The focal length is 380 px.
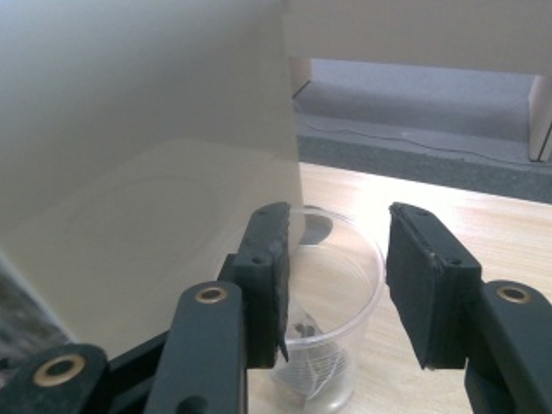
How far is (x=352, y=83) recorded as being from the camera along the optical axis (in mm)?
1946

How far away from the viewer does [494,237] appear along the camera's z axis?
268mm

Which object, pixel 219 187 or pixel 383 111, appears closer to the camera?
pixel 219 187

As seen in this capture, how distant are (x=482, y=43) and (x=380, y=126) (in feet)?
1.72

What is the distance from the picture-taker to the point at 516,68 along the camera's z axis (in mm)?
1127

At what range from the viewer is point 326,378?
0.17 metres

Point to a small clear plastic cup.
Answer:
(328, 332)

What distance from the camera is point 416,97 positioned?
175.2 centimetres

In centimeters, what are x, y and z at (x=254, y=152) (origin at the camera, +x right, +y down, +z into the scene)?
(-1.0, -2.6, 18.4)

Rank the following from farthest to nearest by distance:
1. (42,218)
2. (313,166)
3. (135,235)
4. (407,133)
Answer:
(407,133)
(313,166)
(135,235)
(42,218)

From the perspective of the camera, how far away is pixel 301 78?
6.334ft

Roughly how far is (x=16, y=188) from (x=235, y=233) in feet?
0.34

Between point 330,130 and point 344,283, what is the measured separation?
1.43m

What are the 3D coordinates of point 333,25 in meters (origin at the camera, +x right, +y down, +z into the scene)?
(0.203, -0.635, 1.293)

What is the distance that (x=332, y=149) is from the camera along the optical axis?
1.50m

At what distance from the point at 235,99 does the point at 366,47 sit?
1.29m

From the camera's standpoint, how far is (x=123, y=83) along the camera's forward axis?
111 millimetres

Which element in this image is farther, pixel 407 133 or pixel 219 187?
pixel 407 133
